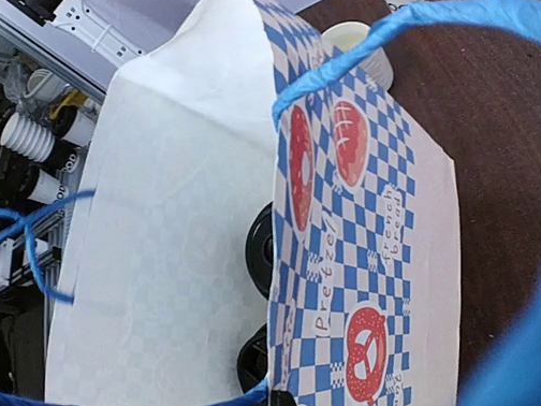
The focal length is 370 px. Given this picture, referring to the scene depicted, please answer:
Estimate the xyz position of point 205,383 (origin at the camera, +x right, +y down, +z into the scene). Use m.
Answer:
(-0.038, 0.107, 0.195)

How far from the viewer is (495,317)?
0.329 metres

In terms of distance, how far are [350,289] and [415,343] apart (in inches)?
2.71

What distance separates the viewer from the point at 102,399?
0.506 feet

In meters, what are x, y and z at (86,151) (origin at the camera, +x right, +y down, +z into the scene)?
(-0.461, -0.130, 0.830)

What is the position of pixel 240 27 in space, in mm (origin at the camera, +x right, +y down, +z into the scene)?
(-14, -85, 163)

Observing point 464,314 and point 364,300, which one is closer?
point 364,300

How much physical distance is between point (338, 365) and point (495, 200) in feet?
1.124

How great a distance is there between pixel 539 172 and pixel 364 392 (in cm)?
37.1

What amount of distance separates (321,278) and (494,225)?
0.328 m

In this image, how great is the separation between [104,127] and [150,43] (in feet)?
2.116

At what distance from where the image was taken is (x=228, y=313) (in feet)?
0.734

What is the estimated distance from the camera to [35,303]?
81.4 cm

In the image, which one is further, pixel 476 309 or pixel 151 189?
pixel 476 309

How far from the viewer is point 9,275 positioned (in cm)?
83.2

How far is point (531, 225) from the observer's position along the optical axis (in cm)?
34.0

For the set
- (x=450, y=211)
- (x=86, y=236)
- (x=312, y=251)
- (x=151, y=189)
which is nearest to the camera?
(x=312, y=251)

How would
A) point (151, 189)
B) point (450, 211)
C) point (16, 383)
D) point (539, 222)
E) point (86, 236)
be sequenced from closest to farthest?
point (86, 236) < point (151, 189) < point (450, 211) < point (539, 222) < point (16, 383)

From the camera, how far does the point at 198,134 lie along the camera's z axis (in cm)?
23.0

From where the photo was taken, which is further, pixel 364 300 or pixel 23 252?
pixel 23 252

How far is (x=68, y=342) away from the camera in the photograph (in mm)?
158

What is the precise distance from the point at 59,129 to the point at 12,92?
311 mm

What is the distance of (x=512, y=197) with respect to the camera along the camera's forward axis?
36.2 centimetres
